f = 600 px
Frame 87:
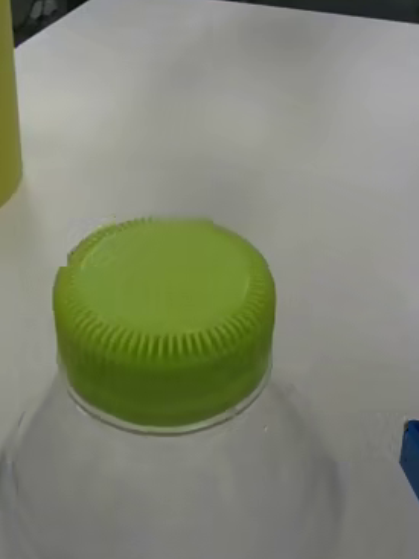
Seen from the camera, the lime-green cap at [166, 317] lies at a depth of eight centimetres.
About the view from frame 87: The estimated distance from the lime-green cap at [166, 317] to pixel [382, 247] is thirty-seven centimetres.
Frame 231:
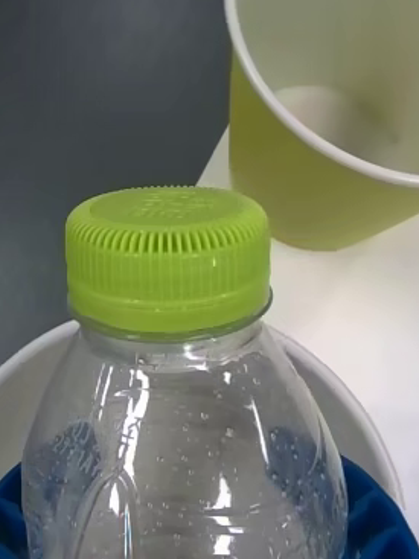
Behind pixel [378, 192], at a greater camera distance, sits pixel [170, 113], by ninety-nine centimetres.
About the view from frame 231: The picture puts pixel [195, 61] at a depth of one hundred thirty-four centimetres.
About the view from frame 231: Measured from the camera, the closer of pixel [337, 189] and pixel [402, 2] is pixel [337, 189].
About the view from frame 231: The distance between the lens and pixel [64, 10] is one hundred thirty-five centimetres.
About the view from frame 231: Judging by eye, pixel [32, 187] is one hundred twenty-five centimetres from the camera.
